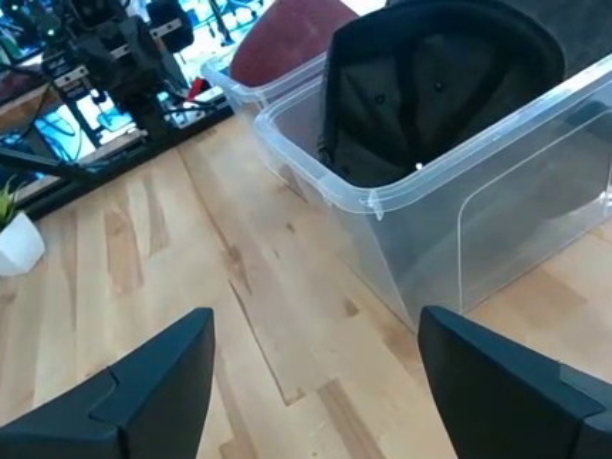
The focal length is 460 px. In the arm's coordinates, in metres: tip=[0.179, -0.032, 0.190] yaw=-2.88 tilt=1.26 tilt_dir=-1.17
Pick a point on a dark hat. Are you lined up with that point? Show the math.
Dark hat: at (442, 70)
Going straight down, the gripper lands: below the picture
Offset right in the picture ≈ 0.094 m
Offset up in the picture ≈ 0.317 m
Picture right, in the arm's axes = (cos(yaw), sin(yaw)) = (cos(-2.88), sin(-2.88)) = (-0.966, -0.259)
Picture up, in the arm's axes = (-sin(yaw), cos(yaw)) = (0.259, -0.966)
Move = offset right × picture right + offset up × picture up = 0.094 × (-0.966, -0.259) + 0.317 × (0.259, -0.966) = (-0.009, -0.331) m
New position = tip + move = (0.179, -0.032) + (-0.009, -0.331) = (0.170, -0.363) m
Distance to move = √((-0.009)² + (-0.331)²) = 0.331 m
Lined up (within 0.02 m)? 0.331 ≥ 0.02, so no
